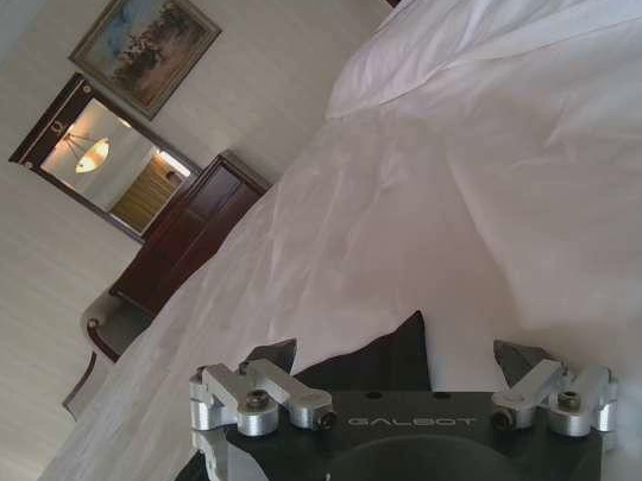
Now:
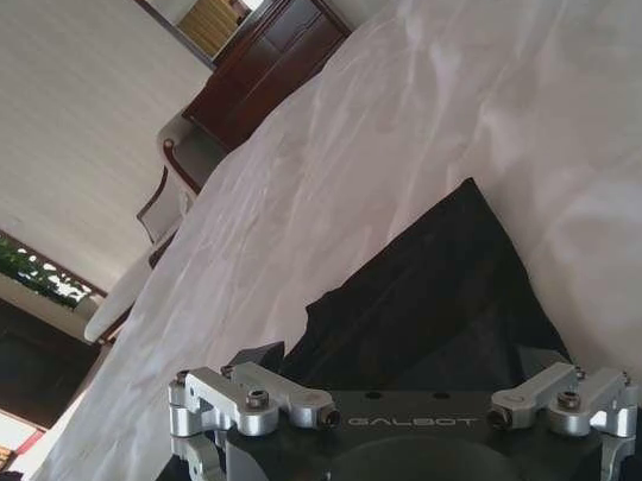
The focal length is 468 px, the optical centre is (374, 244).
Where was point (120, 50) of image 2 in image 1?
[47, 236]
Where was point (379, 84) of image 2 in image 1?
[239, 272]
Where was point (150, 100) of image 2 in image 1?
[78, 280]
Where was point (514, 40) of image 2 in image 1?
[311, 241]
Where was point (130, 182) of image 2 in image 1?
[55, 367]
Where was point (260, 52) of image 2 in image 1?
[187, 223]
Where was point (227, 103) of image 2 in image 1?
[156, 275]
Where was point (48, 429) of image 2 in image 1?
out of view
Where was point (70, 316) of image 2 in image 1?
out of view
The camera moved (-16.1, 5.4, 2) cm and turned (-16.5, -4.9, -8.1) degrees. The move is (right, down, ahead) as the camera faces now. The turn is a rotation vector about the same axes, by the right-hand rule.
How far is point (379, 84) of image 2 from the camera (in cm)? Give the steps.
Match in image 1: (239, 272)
Lens distortion: small
Corrected for the turn = (239, 272) rotated by (16.5, 4.9, 8.1) degrees = (285, 120)
Disparity in x = 285 - 379 = -94 px
Pixels from centre = 285 - 374 = -89 px
Depth = (focal length · move right - pixels from centre · move ahead) / disparity = (468 · (-16.1) - (-89) · 2) / (-94) = (-7534.8 - (-178)) / (-94) = -7356.8 / (-94) = 78.3 cm
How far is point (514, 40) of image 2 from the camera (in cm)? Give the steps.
Match in image 1: (311, 241)
Lens distortion: small
Corrected for the turn = (311, 241) rotated by (16.5, 4.9, 8.1) degrees = (360, 97)
Disparity in x = 360 - 514 = -154 px
Pixels from centre = 360 - 374 = -14 px
Depth = (focal length · move right - pixels from centre · move ahead) / disparity = (468 · (-16.1) - (-14) · 2) / (-154) = (-7534.8 - (-28)) / (-154) = -7506.8 / (-154) = 48.7 cm
